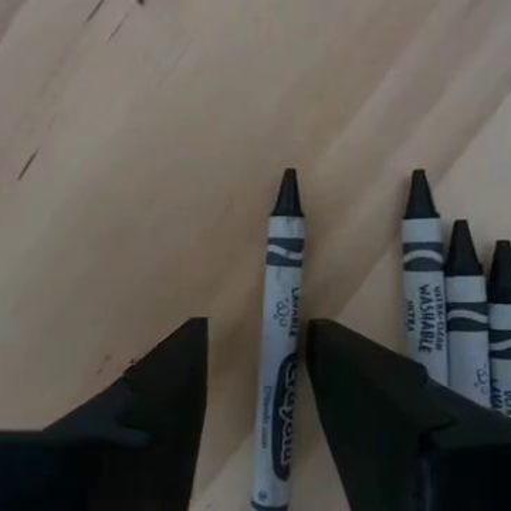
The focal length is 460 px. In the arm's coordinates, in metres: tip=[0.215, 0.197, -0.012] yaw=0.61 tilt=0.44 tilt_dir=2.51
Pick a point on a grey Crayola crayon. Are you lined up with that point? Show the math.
Grey Crayola crayon: at (420, 227)
Going straight down, the gripper lands at: (269, 339)
Offset right in the picture ≈ 0.034 m
Offset up in the picture ≈ 0.025 m
Picture right, in the arm's axes = (cos(yaw), sin(yaw)) = (cos(0.61), sin(0.61)) = (0.820, 0.573)
Picture up, in the arm's axes = (-sin(yaw), cos(yaw)) = (-0.573, 0.820)
Move = offset right × picture right + offset up × picture up = 0.034 × (0.820, 0.573) + 0.025 × (-0.573, 0.820) = (0.014, 0.040) m
New position = tip + move = (0.215, 0.197) + (0.014, 0.040) = (0.229, 0.237) m
Length of the move = √(0.014² + 0.040²) = 0.042 m
Lined up (within 0.02 m)? 0.042 ≥ 0.02, so no
